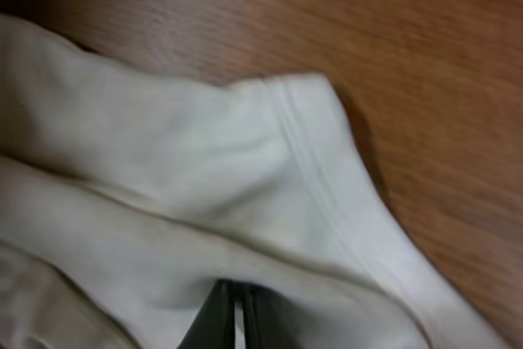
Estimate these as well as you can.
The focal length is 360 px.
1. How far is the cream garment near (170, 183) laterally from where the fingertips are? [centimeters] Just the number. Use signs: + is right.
-2.3
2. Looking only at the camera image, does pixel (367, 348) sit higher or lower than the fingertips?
lower
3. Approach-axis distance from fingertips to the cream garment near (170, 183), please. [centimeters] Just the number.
2.3
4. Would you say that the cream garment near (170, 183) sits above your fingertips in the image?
yes
